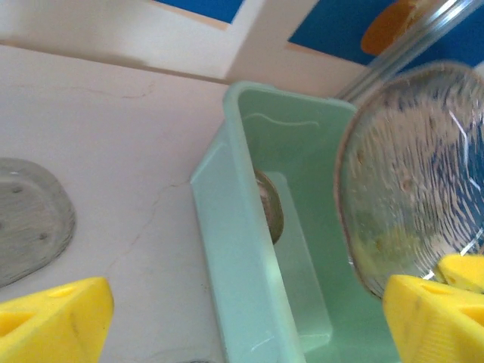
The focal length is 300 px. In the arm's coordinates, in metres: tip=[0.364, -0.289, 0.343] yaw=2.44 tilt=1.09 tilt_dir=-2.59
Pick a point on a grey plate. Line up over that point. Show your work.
Grey plate: at (38, 215)
Where the gripper would land: (102, 343)
Offset right in the image: about -0.105 m
Offset up in the image: about 0.132 m
Image right, in the arm's axes = (cos(yaw), sin(yaw)) = (cos(2.44), sin(2.44)) = (-0.764, 0.645)
Image up, in the arm's axes = (-sin(yaw), cos(yaw)) = (-0.645, -0.764)
Move = offset right * image right + offset up * image up = -0.105 * (-0.764, 0.645) + 0.132 * (-0.645, -0.764) = (-0.005, -0.169) m
Goal = tip + move = (0.364, -0.289) + (-0.005, -0.169) = (0.359, -0.458) m
Distance to move = sqrt((-0.005)^2 + (-0.169)^2) = 0.169 m
Already lined up (within 0.02 m)? 0.169 >= 0.02, so no
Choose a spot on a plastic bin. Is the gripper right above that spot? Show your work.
Plastic bin: at (277, 140)
Where the gripper would land: (102, 343)
Offset right in the image: about 0.180 m
Offset up in the image: about 0.284 m
Image right, in the arm's axes = (cos(yaw), sin(yaw)) = (cos(2.44), sin(2.44)) = (-0.764, 0.645)
Image up, in the arm's axes = (-sin(yaw), cos(yaw)) = (-0.645, -0.764)
Move = offset right * image right + offset up * image up = 0.180 * (-0.764, 0.645) + 0.284 * (-0.645, -0.764) = (-0.321, -0.101) m
Goal = tip + move = (0.364, -0.289) + (-0.321, -0.101) = (0.043, -0.390) m
Distance to move = sqrt((-0.321)^2 + (-0.101)^2) = 0.337 m
Lined up (within 0.02 m)? 0.337 >= 0.02, so no
